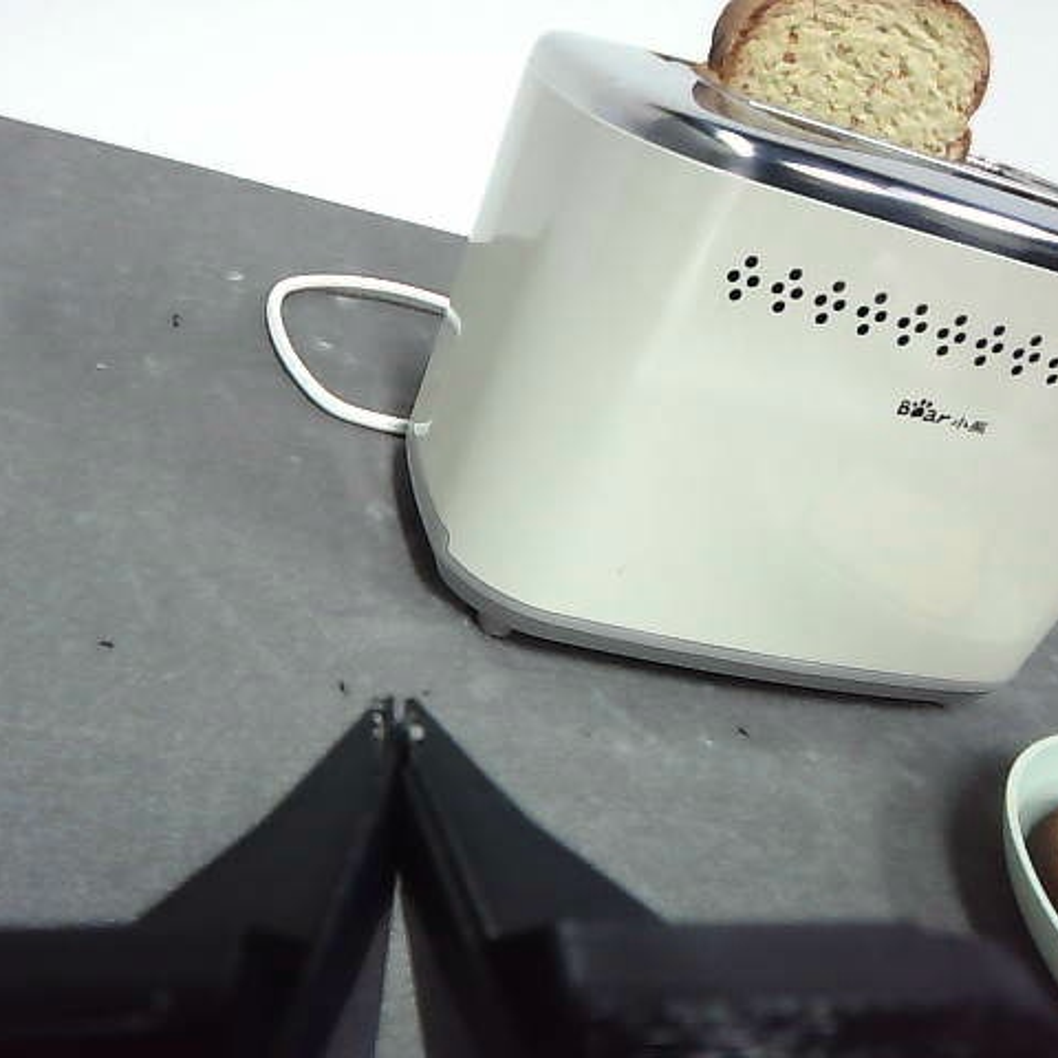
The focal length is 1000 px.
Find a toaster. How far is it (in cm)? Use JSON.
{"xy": [732, 397], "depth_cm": 29.6}
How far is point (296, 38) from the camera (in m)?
0.695
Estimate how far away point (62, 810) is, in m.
0.255
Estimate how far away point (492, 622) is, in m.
0.358
